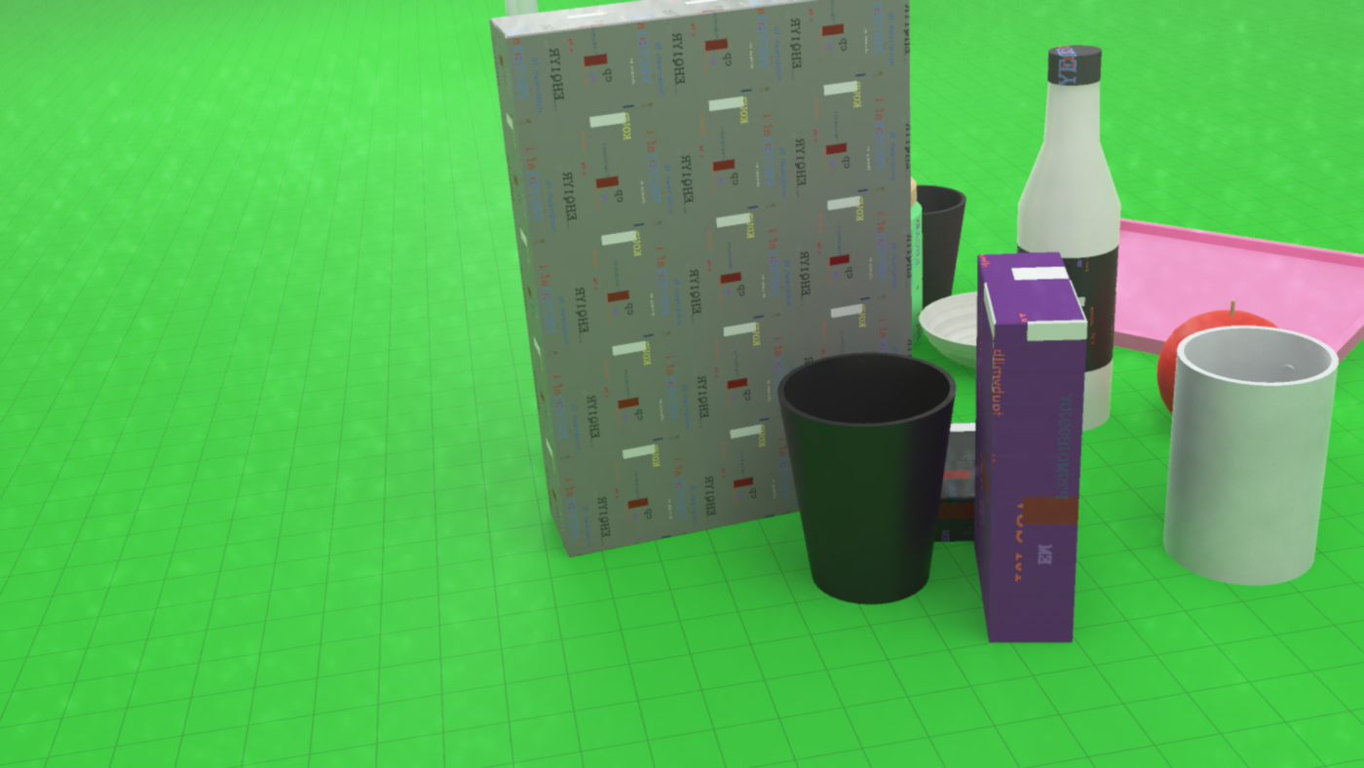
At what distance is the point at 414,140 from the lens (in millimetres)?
1708

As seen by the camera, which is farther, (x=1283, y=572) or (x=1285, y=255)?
(x=1285, y=255)

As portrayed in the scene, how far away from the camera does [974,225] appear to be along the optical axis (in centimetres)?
128.2

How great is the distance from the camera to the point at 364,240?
4.498 feet

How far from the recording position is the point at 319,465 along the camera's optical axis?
3.084 feet

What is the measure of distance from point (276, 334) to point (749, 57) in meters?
0.574

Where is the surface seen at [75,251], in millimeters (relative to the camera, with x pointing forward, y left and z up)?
(1403, 585, 127)

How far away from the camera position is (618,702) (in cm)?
68.7

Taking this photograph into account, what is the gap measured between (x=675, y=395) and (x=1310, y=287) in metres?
0.566

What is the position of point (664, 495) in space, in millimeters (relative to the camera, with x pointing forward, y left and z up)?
(812, 10, -62)

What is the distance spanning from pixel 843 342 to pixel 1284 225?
0.603m

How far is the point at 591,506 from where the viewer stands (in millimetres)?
802

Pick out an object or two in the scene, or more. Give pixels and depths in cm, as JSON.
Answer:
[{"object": "mug", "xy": [1248, 453], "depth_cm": 70.9}]

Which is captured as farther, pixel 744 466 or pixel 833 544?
pixel 744 466

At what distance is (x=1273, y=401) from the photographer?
696mm

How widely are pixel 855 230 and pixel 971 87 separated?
1.042 metres

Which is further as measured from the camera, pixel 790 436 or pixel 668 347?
pixel 668 347

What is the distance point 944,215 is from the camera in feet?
3.503
